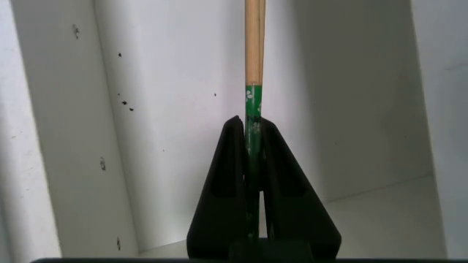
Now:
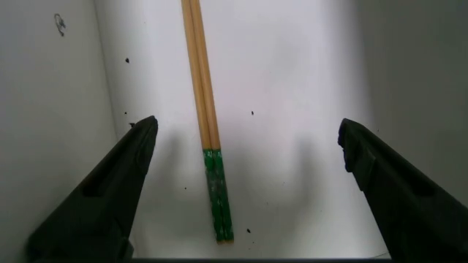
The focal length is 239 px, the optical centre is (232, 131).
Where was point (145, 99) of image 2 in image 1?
[126, 86]
